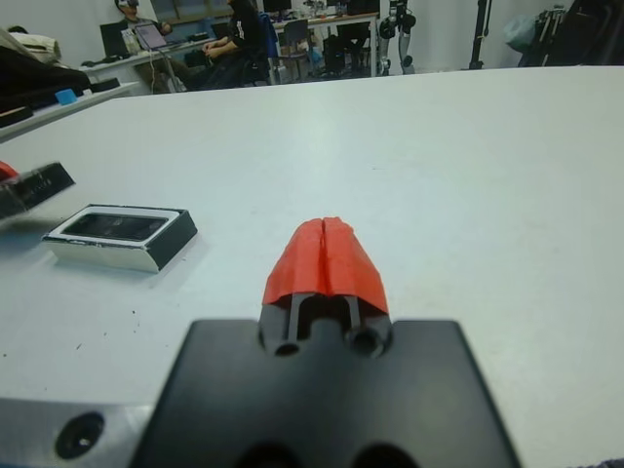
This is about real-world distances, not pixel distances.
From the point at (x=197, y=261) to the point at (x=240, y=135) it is 12.1 in.
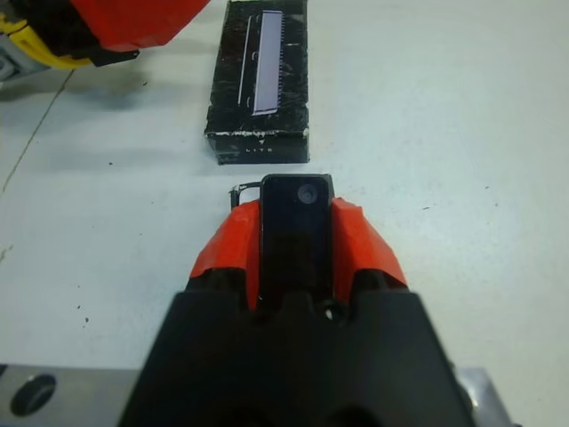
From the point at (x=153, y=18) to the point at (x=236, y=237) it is 3.6 in.
